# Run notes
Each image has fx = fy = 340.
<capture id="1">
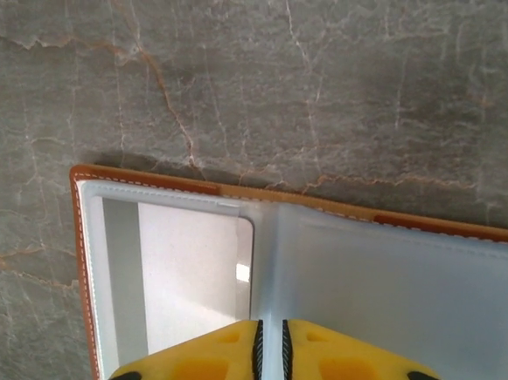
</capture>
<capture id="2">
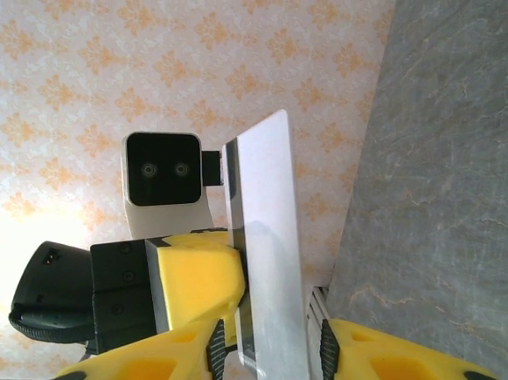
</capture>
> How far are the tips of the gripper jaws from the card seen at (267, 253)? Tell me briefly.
roughly 2.5 cm
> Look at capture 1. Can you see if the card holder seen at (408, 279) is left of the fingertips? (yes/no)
No.
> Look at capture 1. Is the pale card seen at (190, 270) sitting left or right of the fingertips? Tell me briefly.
Left, I think.
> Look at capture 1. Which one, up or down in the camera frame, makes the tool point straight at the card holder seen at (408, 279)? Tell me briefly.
Up.
